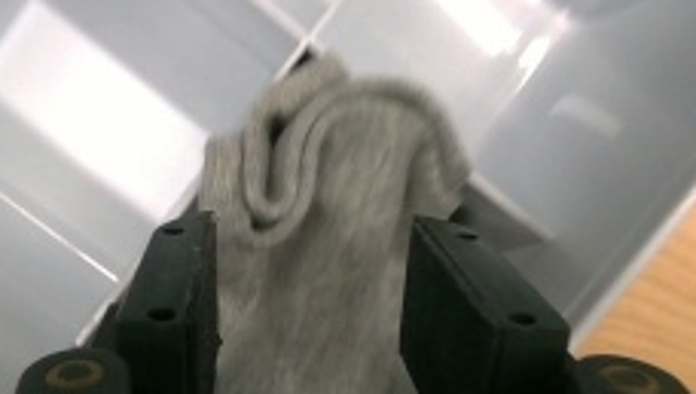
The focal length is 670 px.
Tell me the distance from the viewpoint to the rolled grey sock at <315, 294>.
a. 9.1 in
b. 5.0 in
b
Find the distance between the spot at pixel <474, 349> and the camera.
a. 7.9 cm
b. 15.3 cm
a
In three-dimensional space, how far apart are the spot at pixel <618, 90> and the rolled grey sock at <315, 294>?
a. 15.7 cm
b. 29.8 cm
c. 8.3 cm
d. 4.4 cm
c
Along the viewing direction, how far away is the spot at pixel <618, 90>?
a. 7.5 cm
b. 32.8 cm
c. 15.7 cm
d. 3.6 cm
c
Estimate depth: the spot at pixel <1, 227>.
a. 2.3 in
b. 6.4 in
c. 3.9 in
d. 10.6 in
b
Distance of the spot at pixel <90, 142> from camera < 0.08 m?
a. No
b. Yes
a
